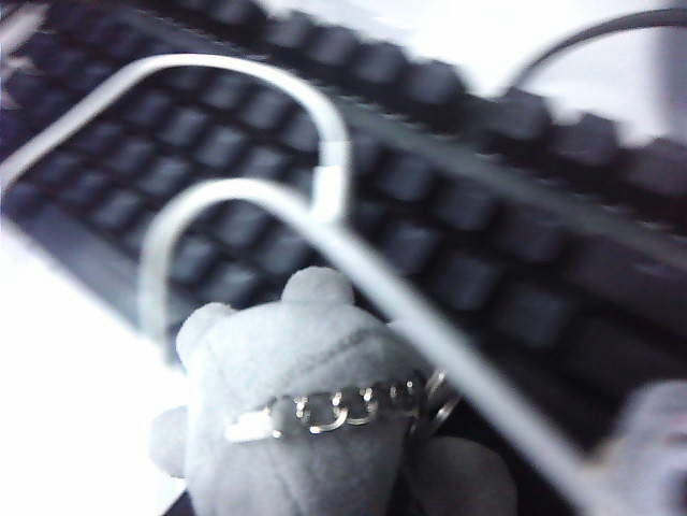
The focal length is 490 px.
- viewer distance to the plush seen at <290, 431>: 7.2 centimeters.
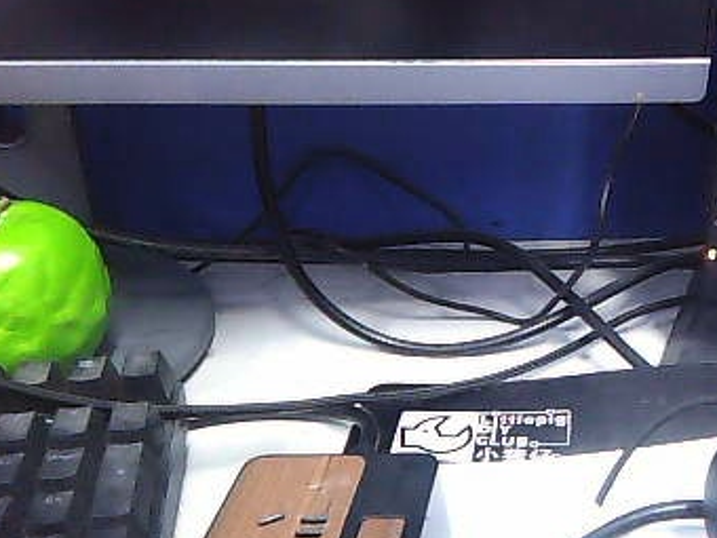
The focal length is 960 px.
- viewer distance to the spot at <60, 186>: 49.6 centimeters.
